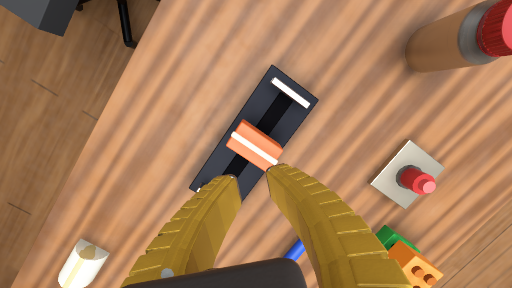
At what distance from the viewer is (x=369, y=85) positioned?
12.63 inches

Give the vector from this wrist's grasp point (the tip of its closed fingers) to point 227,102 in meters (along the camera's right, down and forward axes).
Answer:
(-0.045, -0.104, 0.157)

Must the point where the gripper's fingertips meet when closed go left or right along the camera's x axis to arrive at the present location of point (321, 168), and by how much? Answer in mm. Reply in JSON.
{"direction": "right", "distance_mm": 119}

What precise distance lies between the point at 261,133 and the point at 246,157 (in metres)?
0.040

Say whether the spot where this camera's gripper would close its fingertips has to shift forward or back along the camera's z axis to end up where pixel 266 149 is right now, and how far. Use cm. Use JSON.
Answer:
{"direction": "forward", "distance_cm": 10.5}

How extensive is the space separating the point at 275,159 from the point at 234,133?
6.6cm

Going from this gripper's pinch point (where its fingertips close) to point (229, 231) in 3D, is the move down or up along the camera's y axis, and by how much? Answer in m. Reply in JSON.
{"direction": "down", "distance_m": 0.133}

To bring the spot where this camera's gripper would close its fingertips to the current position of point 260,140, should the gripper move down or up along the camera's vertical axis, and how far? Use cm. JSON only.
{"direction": "up", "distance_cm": 4.1}

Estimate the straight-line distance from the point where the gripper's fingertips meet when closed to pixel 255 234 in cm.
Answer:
25.8

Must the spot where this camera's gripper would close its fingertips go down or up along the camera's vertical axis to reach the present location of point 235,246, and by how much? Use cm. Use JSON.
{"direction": "down", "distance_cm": 16.6}

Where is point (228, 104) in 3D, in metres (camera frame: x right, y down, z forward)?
(-0.045, -0.065, 0.324)

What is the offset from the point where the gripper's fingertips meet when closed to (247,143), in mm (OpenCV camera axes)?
(-9, -37, 98)

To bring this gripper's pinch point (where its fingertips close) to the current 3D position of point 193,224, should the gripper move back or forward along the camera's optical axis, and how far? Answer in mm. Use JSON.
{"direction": "back", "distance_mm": 62}

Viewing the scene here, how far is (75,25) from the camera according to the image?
957 mm

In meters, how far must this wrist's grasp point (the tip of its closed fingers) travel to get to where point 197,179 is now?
0.188

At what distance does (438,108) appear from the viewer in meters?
0.332

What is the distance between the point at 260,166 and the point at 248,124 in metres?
0.061

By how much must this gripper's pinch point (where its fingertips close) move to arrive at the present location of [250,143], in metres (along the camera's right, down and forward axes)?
(-0.005, -0.037, 0.098)

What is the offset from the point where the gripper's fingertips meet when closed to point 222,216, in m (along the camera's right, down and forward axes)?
(-0.020, 0.012, -0.035)

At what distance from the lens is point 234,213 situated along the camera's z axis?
0.149 m
